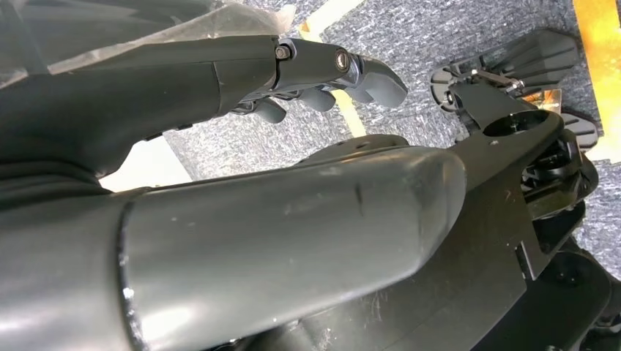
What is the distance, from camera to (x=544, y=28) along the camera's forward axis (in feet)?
1.365

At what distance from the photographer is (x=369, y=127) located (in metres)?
0.663

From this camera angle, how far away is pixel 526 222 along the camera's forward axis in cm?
19.2

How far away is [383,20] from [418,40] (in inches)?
2.77

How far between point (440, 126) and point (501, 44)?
0.165 metres

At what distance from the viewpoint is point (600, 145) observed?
0.448m

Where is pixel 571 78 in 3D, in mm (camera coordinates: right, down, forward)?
(357, -130, 428)

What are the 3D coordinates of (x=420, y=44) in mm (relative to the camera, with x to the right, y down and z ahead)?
(182, -214, 522)

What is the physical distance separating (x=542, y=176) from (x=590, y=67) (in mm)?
333

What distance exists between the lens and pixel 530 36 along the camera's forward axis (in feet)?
1.393

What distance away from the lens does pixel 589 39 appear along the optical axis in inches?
15.66

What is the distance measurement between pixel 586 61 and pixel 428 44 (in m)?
0.208

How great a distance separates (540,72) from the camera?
43.4cm

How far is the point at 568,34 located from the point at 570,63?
0.119 feet

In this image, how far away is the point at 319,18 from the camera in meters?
0.598

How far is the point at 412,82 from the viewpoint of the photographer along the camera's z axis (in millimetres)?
563

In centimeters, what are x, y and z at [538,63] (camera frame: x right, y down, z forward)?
(31.3, -15.1, 43.0)
